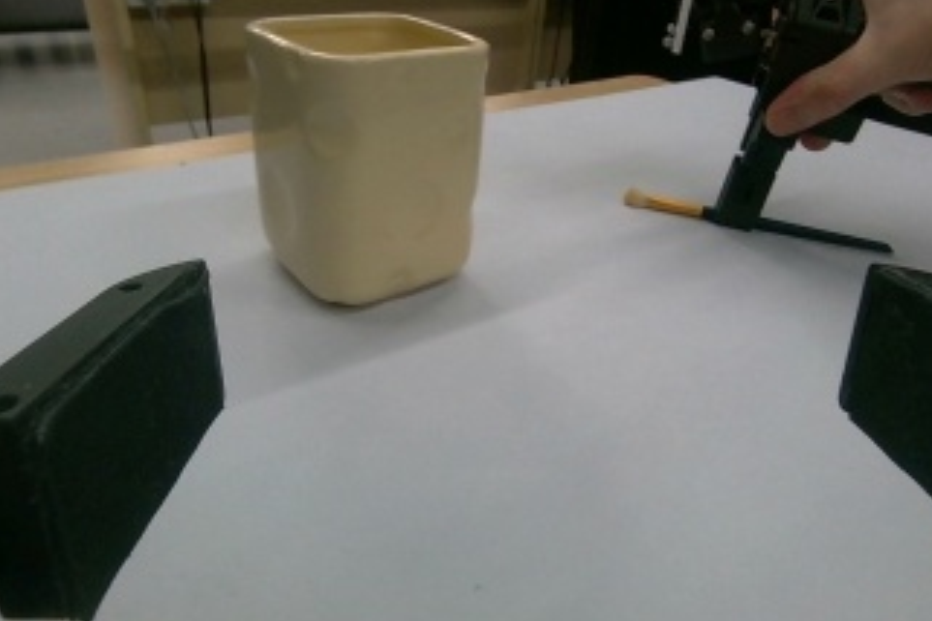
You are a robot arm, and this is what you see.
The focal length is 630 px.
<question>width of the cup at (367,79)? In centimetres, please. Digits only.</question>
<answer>9.7</answer>
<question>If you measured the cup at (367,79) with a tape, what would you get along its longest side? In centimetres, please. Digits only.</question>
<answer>13.7</answer>
